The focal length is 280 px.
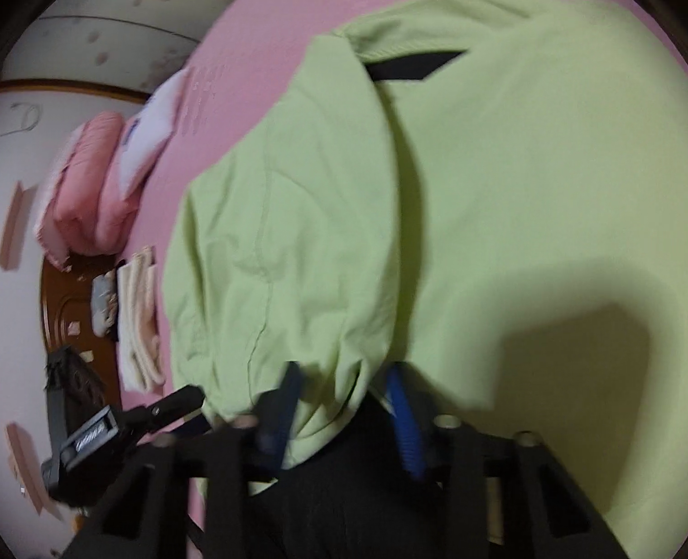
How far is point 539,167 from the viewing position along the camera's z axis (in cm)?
7.8

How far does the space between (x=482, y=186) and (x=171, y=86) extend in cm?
97.0

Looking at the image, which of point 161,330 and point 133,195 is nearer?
point 161,330

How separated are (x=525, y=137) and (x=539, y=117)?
0.039 feet

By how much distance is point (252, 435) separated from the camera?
69 mm

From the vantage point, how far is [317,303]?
0.13m

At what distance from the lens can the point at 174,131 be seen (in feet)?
1.83

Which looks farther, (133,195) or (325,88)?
(133,195)

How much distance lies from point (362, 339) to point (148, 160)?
2.843 feet

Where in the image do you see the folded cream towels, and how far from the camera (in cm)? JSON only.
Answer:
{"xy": [139, 325], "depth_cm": 38.5}

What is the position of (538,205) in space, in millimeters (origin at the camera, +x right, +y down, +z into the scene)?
(71, -28, 81)

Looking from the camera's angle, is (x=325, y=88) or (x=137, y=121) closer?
(x=325, y=88)

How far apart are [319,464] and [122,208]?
1.04 metres

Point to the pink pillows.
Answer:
(94, 188)

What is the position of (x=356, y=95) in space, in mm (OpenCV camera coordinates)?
(7, -101, 127)

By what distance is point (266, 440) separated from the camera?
6.7cm

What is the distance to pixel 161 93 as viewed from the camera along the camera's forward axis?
0.58m

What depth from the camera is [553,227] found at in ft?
0.25

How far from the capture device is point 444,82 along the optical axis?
9.8 cm
